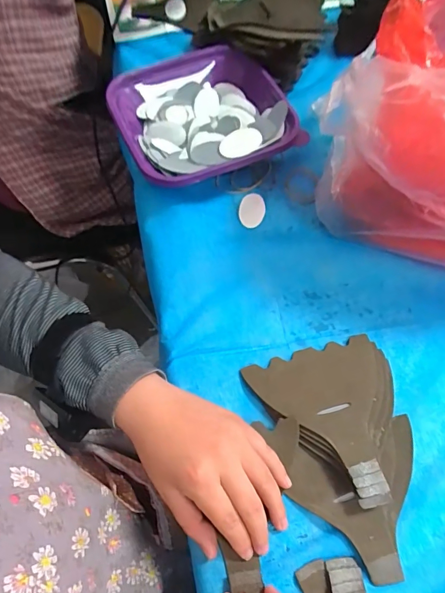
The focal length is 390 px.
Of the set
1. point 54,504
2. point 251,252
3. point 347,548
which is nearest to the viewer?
point 54,504

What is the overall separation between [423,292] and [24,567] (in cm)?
41.4

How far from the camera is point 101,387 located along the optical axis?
0.993 feet

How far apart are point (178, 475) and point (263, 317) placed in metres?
0.187

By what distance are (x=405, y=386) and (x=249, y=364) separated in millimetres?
146

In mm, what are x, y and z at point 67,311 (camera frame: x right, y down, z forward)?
(-140, 20, 352)

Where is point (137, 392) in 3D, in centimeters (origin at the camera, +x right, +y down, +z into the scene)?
(-6.7, 8.1, 29.5)

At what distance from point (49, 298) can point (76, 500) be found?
0.182 metres

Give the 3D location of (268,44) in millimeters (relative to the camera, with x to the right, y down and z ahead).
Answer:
(52, -273, 530)

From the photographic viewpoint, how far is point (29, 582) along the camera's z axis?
0.180 m

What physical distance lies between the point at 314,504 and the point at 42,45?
0.796m

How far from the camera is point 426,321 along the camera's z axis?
1.278 ft

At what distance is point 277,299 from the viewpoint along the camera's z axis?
406 mm

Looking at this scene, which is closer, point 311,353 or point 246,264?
point 311,353

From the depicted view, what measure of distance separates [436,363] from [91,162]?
0.697 meters

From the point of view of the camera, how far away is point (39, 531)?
0.204 metres

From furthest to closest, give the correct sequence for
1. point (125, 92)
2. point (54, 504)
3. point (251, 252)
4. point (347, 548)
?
point (125, 92)
point (251, 252)
point (347, 548)
point (54, 504)

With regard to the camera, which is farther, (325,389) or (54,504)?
(325,389)

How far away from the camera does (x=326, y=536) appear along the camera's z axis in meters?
0.277

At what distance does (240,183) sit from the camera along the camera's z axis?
498 mm

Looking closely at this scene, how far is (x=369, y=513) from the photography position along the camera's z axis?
0.279 metres

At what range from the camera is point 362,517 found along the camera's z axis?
27.8cm

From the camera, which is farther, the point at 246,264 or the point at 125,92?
the point at 125,92
